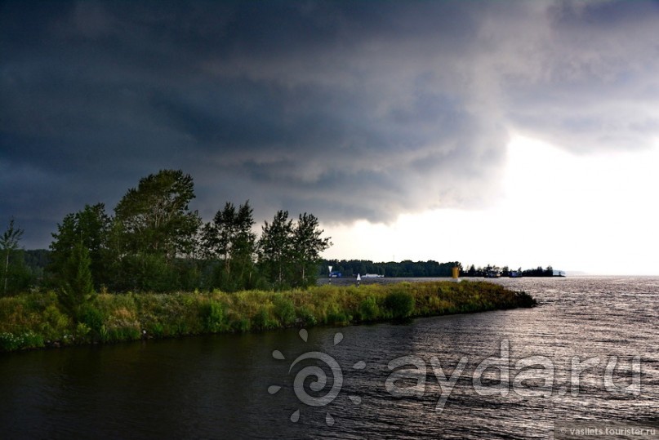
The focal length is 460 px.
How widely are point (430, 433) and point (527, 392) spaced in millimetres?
7910

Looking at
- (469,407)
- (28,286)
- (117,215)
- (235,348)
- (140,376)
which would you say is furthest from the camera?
(117,215)

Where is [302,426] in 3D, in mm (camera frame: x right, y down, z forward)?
(-947, 7257, 16000)

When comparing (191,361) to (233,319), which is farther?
(233,319)

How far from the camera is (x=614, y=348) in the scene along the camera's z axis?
3266 centimetres

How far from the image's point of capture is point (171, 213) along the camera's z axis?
2717 inches

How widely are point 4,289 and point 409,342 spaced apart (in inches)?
1656

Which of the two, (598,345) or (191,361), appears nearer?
(191,361)

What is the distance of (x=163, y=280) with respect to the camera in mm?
52094

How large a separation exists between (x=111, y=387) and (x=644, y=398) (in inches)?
932

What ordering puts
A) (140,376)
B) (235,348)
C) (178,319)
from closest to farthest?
(140,376) → (235,348) → (178,319)

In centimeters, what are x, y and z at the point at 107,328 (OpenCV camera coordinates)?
(-1649, 806, 3381)

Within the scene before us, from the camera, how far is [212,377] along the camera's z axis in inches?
904

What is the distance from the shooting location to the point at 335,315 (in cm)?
4825

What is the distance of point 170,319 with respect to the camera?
37906mm

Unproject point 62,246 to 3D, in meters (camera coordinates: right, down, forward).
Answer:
(-29.15, 2.85, 49.72)

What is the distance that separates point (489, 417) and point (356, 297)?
38.8 metres

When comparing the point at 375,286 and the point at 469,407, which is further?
the point at 375,286

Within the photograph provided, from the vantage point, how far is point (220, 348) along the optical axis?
3141 centimetres

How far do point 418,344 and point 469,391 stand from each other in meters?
13.5

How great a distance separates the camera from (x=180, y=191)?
70.4 meters

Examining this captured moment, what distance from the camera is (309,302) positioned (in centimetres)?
5019

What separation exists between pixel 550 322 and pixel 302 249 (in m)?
40.1
